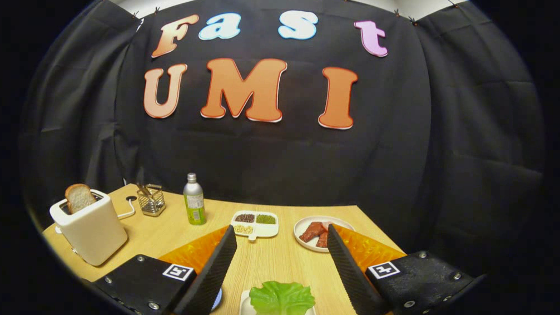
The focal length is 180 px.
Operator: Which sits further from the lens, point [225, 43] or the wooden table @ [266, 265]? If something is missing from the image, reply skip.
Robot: point [225, 43]
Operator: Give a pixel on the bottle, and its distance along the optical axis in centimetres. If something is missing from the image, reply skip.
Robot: [194, 199], 49.6 centimeters
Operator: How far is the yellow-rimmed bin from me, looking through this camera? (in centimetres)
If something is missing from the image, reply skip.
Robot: skip
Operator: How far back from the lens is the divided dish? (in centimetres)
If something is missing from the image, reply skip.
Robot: roughly 55.5 centimeters
